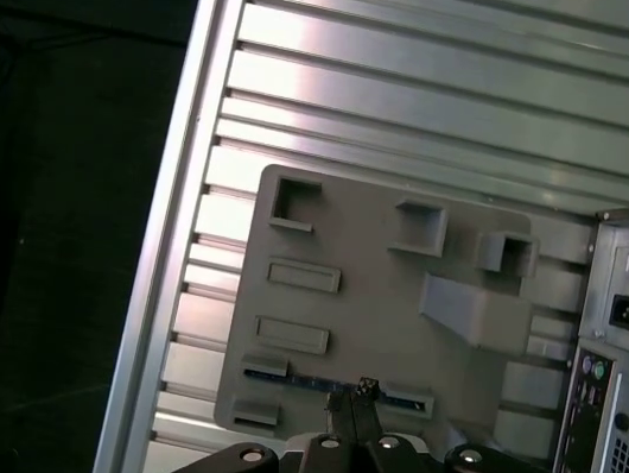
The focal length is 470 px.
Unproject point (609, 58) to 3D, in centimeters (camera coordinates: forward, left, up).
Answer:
(37.6, -24.2, 14.6)

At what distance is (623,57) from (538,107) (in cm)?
8.3

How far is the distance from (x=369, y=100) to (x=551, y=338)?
24.1 cm

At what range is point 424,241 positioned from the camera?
1.191ft

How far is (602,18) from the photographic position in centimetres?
37.5

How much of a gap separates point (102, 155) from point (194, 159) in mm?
943

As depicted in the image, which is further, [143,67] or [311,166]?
[143,67]

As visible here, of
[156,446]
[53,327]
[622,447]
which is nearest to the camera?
[622,447]

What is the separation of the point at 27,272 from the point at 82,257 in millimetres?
145

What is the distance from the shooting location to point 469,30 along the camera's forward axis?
1.237 feet

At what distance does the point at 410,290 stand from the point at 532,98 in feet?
0.610

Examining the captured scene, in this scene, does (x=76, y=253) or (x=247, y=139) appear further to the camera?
(x=76, y=253)

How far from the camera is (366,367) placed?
366mm

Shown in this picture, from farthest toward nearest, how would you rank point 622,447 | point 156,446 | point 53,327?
1. point 53,327
2. point 156,446
3. point 622,447

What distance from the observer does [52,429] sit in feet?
3.869

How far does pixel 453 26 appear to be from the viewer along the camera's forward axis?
1.238ft

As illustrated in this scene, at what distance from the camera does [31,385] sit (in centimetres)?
118.2

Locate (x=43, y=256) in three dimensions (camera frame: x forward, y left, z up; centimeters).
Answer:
(119.3, 68.8, -5.0)

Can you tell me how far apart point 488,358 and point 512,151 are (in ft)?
0.546

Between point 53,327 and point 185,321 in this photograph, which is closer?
point 185,321

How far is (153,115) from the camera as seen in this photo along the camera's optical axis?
1.191 metres

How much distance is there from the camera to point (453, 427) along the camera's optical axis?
14.01 inches

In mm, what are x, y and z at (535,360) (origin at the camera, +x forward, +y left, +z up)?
(378, -179, -100)
